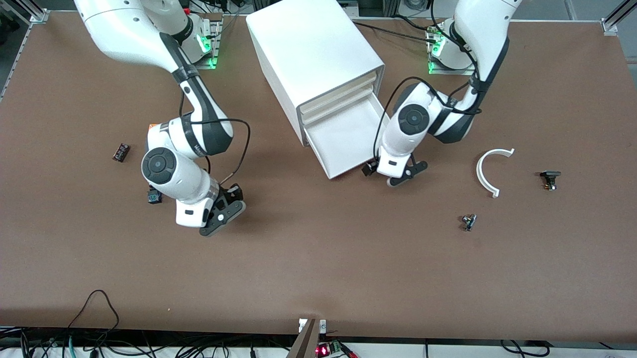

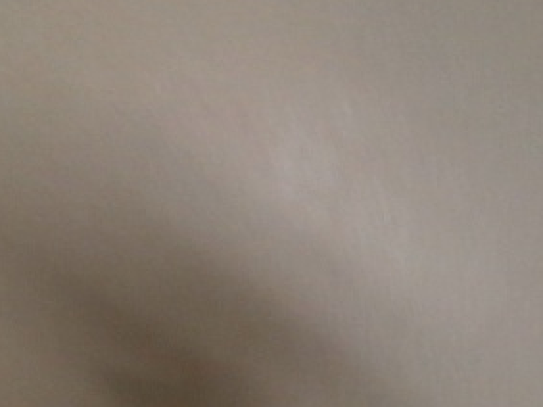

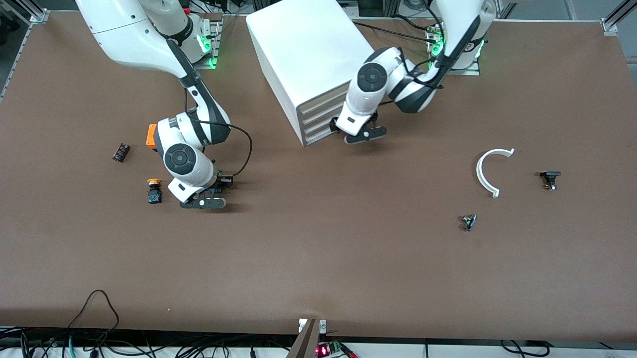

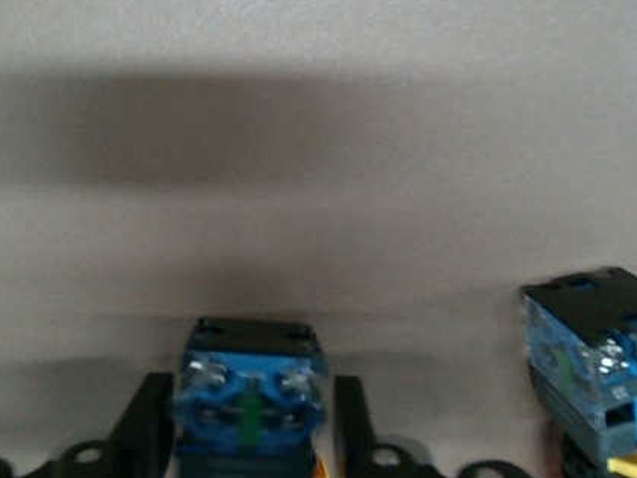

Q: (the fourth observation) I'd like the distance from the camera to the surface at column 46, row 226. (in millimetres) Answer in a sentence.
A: It's about 150 millimeters away.
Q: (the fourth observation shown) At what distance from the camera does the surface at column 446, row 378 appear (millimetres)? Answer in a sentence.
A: The surface at column 446, row 378 sits about 179 millimeters away.
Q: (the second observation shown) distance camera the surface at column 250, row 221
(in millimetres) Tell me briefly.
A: 254 millimeters.
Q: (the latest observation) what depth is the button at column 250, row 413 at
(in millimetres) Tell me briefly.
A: Around 140 millimeters.
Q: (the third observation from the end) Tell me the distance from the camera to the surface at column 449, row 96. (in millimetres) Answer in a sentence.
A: The surface at column 449, row 96 sits about 258 millimeters away.
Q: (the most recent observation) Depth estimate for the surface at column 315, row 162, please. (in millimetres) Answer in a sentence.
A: Its depth is about 154 millimeters.
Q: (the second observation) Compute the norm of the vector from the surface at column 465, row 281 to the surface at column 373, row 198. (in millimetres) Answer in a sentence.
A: I get 41 millimeters.
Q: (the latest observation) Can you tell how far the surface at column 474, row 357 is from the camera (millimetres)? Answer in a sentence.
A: The surface at column 474, row 357 sits about 178 millimeters away.
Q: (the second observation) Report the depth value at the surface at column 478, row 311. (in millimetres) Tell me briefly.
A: Estimated at 257 millimeters.
